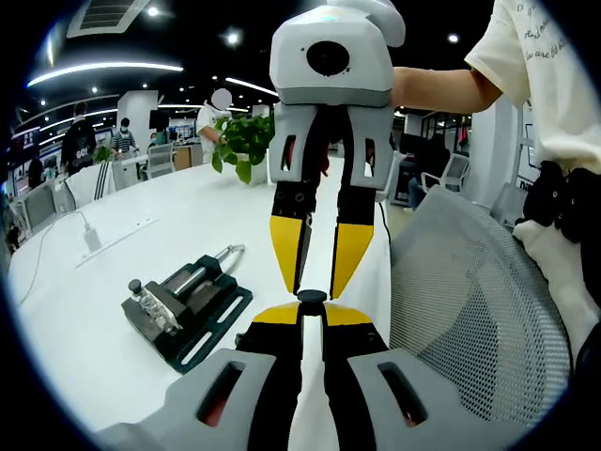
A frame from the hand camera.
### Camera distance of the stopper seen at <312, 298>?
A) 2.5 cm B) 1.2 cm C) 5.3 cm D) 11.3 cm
D) 11.3 cm

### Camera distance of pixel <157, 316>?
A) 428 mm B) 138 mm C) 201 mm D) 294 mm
B) 138 mm

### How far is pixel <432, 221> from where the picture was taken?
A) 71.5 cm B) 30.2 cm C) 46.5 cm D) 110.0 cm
B) 30.2 cm

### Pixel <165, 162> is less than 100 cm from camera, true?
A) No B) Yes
A) No

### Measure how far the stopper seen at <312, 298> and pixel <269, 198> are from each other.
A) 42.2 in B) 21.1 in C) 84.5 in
B) 21.1 in

